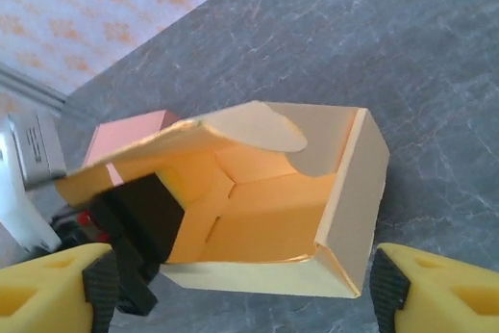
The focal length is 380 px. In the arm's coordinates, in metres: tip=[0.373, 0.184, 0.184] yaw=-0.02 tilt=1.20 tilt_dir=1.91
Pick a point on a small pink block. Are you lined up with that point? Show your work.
Small pink block: at (113, 136)
Where the gripper would land, going straight down: (459, 319)
Offset right in the picture ≈ -0.314 m
Offset up in the picture ≈ 0.221 m
Picture right, in the arm's axes = (cos(yaw), sin(yaw)) = (cos(-0.02), sin(-0.02)) = (1.000, -0.020)
Picture up, in the arm's axes = (-sin(yaw), cos(yaw)) = (0.020, 1.000)
Move = offset right × picture right + offset up × picture up = -0.314 × (1.000, -0.020) + 0.221 × (0.020, 1.000) = (-0.310, 0.227) m
New position = tip + move = (0.373, 0.184) + (-0.310, 0.227) = (0.063, 0.411) m
Length of the move = √((-0.310)² + 0.227²) = 0.384 m
Lined up (within 0.02 m)? 0.384 ≥ 0.02, so no
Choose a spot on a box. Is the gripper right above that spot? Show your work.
Box: at (275, 182)
Where the gripper would land, going straight down: (459, 319)
Offset right in the picture ≈ -0.104 m
Offset up in the picture ≈ 0.107 m
Picture right, in the arm's axes = (cos(yaw), sin(yaw)) = (cos(-0.02), sin(-0.02)) = (1.000, -0.020)
Picture up, in the arm's axes = (-sin(yaw), cos(yaw)) = (0.020, 1.000)
Move = offset right × picture right + offset up × picture up = -0.104 × (1.000, -0.020) + 0.107 × (0.020, 1.000) = (-0.102, 0.109) m
New position = tip + move = (0.373, 0.184) + (-0.102, 0.109) = (0.271, 0.293) m
Length of the move = √((-0.102)² + 0.109²) = 0.149 m
Lined up (within 0.02 m)? 0.149 ≥ 0.02, so no
